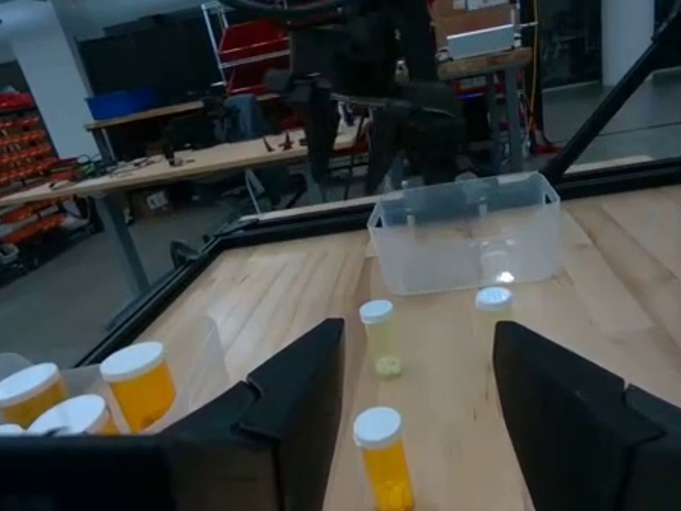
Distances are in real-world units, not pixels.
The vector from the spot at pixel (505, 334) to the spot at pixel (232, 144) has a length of 290.9cm.
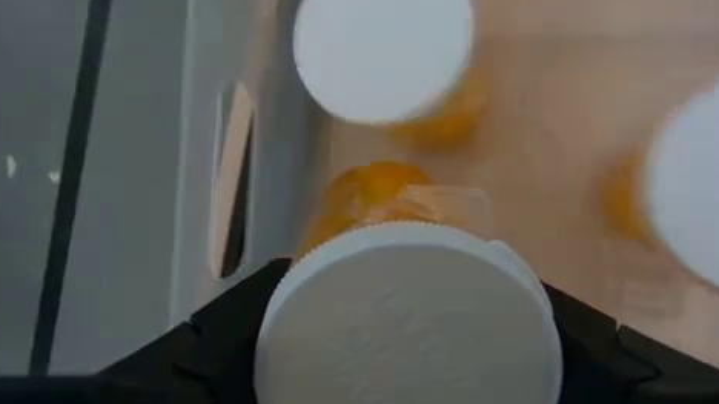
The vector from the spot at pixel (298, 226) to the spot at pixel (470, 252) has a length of 13.6cm.
